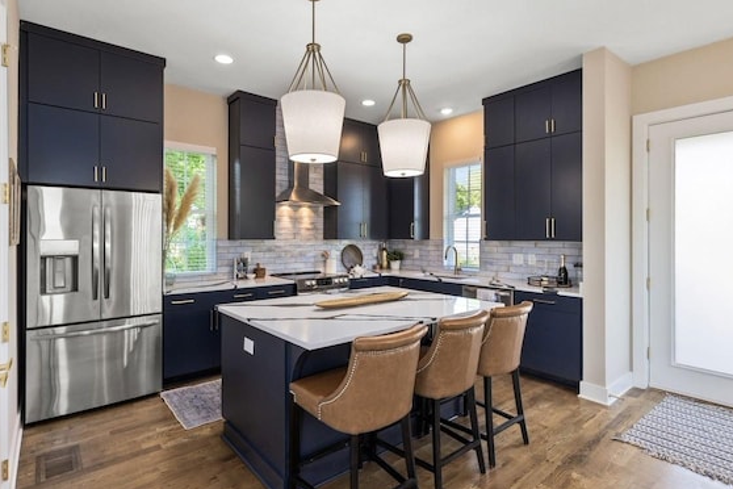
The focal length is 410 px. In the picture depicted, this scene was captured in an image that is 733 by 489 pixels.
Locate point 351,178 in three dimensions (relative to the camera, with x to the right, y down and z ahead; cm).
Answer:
(-21, -89, 547)

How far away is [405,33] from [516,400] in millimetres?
2827

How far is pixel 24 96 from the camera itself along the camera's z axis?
2885 mm

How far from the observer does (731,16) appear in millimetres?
3090

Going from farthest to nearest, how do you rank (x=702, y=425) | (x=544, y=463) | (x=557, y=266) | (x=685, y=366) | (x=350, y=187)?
(x=350, y=187), (x=557, y=266), (x=685, y=366), (x=702, y=425), (x=544, y=463)

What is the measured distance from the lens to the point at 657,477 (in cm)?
249

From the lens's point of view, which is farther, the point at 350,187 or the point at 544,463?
the point at 350,187

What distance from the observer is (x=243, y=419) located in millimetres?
2555

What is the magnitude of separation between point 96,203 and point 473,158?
416 cm

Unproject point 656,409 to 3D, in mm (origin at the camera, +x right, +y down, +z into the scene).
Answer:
(2320, 1323, 3447)

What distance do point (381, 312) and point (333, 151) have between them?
1067 mm

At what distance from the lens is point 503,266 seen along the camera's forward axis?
498cm

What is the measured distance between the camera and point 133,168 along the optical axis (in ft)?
11.1

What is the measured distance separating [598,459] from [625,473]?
0.16m

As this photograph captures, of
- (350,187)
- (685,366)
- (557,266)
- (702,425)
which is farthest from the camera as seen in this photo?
(350,187)

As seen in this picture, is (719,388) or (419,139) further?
(719,388)

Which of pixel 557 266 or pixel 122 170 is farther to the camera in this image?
pixel 557 266

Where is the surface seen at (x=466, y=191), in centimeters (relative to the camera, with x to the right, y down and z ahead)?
(129, -70, 540)

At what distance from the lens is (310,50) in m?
2.48

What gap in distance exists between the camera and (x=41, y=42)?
9.68 feet

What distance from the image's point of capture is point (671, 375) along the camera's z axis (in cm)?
383

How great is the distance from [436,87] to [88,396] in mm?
4292

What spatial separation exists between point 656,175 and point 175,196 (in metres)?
4.44
